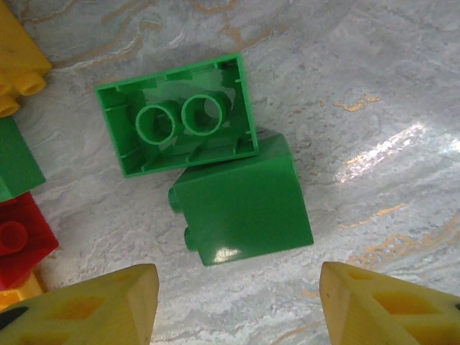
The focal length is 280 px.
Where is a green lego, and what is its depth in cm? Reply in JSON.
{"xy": [241, 206], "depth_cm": 8.8}
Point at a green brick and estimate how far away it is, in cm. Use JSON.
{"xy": [21, 175], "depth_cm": 11.6}
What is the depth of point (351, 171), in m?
0.11
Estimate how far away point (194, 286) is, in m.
0.14
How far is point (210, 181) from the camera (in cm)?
8.7
